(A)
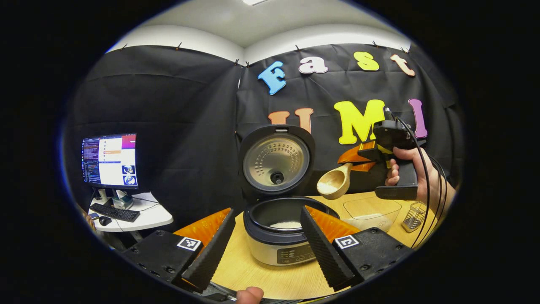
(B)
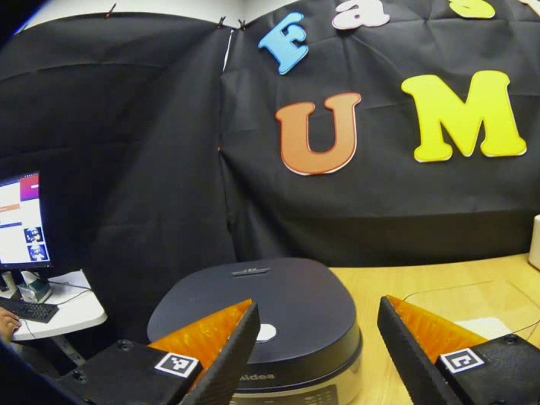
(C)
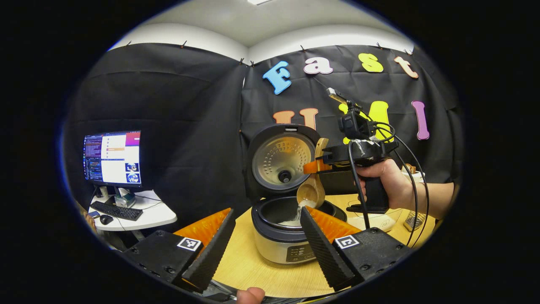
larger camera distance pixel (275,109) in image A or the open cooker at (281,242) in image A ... pixel (275,109) in image A
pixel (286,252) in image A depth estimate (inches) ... 7
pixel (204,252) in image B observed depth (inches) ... 35
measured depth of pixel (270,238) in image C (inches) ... 8
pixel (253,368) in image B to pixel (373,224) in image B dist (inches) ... 23
